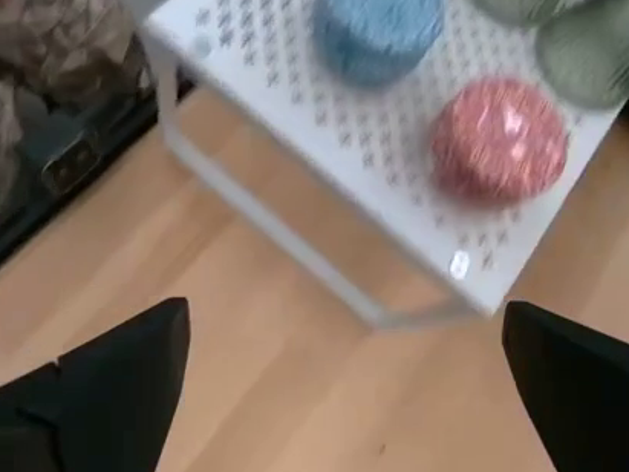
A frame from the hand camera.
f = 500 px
**Across the image, toward the pink holder at (499, 137), which way does the blue holder at (380, 19) need to go? Left or right?**
Right

**Is the blue holder at (380, 19) down or up from the pink holder at (499, 137), going by the image?**
Up

**Will the fingertips stop short of the pink holder at (499, 137) if the gripper is pushed forward 4 inches?**
Yes

